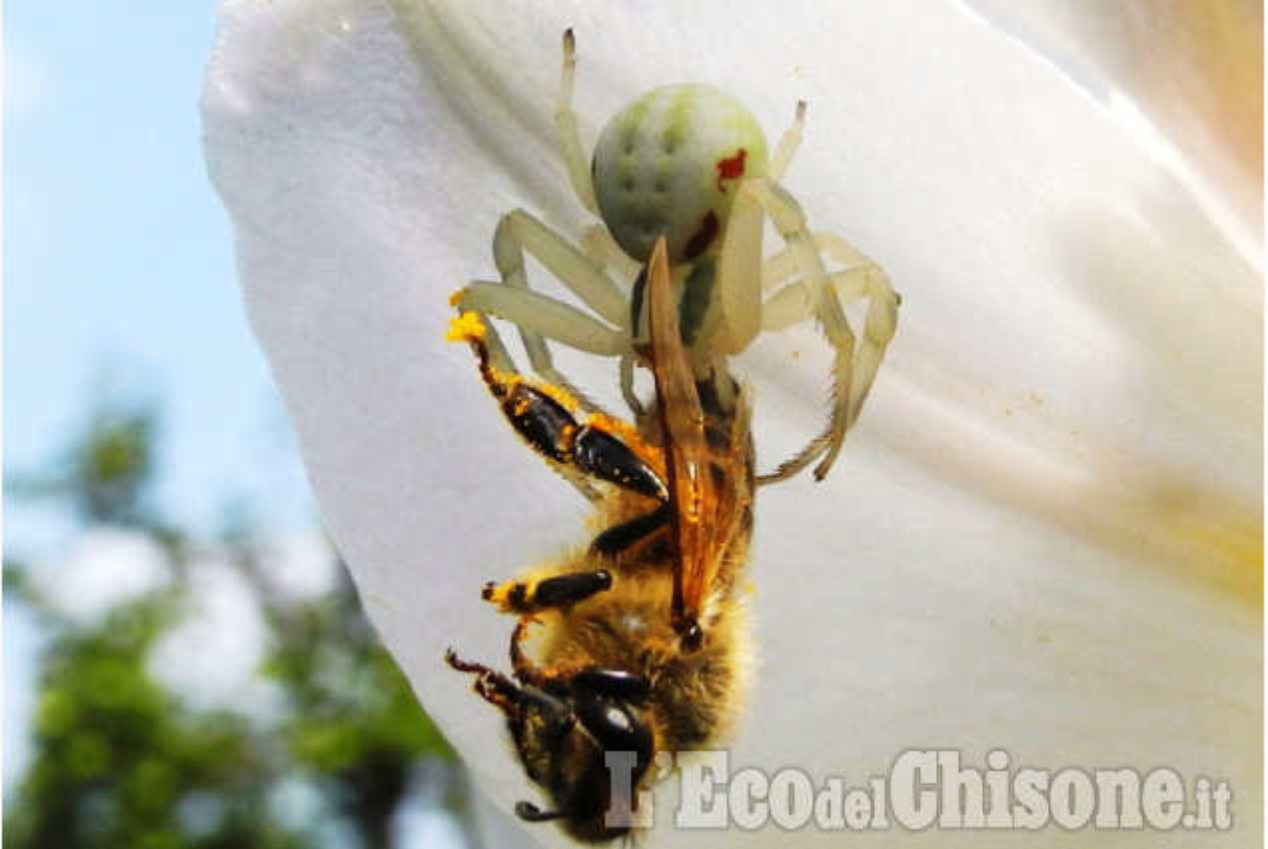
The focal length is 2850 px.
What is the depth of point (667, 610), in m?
0.07
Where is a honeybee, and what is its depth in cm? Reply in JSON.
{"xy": [632, 580], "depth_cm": 6.6}
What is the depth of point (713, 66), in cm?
7.4
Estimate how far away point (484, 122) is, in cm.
7.7
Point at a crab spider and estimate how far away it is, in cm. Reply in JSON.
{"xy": [707, 246], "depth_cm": 6.8}
